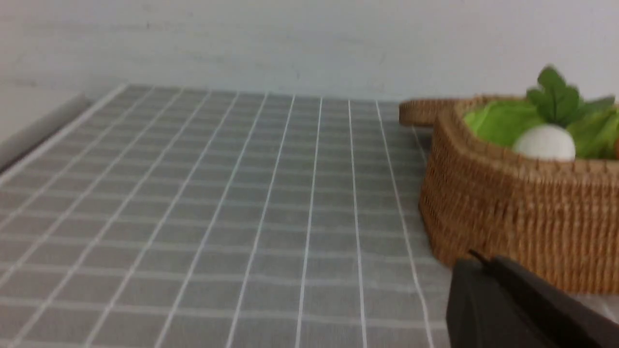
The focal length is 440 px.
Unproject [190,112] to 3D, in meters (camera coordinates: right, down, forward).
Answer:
(-0.188, -0.104, 0.677)

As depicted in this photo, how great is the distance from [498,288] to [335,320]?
25.1cm

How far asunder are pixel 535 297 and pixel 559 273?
12.01 inches

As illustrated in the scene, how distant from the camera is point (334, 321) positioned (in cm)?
33.0

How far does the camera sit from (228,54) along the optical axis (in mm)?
735

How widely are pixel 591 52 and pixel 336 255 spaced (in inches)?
23.85

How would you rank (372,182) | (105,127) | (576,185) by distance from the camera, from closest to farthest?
(576,185)
(372,182)
(105,127)

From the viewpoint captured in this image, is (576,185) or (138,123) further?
(138,123)

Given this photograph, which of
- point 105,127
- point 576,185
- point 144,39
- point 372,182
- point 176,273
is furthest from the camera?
point 144,39

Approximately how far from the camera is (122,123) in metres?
0.626

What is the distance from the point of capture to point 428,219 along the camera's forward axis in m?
0.428

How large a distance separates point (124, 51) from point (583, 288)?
0.725 metres

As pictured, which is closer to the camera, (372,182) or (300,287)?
(300,287)

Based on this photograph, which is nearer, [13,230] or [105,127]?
[13,230]

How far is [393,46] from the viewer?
721mm

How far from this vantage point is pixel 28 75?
0.764m

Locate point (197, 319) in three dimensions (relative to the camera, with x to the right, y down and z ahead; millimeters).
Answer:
(-86, 104, 325)

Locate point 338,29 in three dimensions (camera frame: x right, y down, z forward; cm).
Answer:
(4.2, -24.3, 70.9)

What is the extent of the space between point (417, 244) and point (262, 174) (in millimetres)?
203

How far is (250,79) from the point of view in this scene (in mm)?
755

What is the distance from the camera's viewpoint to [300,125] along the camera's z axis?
65.5 cm

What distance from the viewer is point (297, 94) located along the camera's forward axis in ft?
2.516

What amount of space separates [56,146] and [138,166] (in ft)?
0.400
